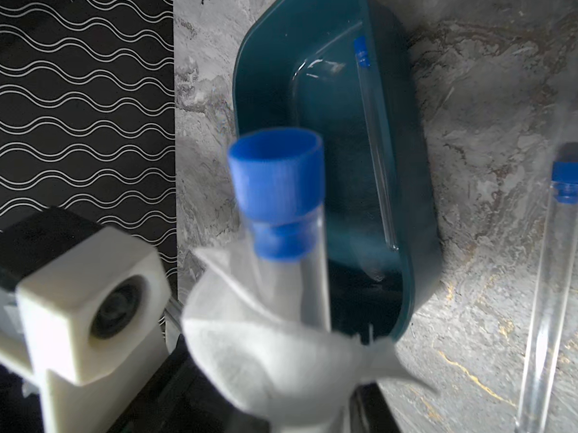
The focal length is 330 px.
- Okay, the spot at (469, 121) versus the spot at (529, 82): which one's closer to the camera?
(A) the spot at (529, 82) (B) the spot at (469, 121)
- A
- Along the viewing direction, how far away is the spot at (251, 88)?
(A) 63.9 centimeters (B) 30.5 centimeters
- B
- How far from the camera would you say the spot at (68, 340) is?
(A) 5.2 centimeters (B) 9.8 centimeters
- B
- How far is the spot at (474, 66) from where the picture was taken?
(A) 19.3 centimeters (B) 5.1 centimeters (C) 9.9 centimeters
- A
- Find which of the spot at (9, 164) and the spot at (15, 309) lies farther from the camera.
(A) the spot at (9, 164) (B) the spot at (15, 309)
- A
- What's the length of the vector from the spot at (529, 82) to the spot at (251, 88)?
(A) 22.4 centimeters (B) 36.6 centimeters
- A
